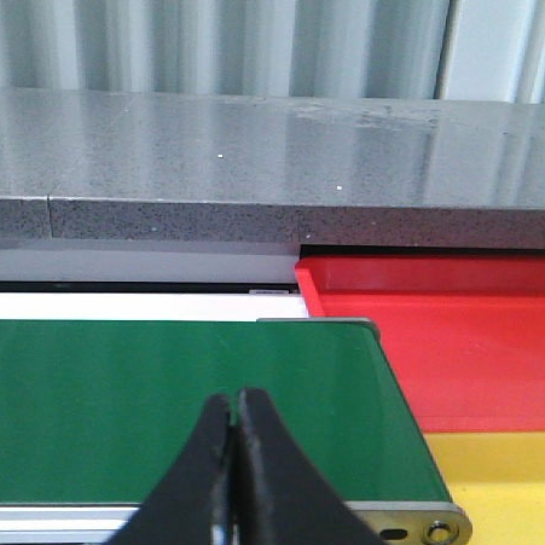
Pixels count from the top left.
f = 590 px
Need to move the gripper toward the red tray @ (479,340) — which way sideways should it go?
right
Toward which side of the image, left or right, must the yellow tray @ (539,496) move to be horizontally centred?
left
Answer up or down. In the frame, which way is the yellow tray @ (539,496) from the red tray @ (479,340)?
down
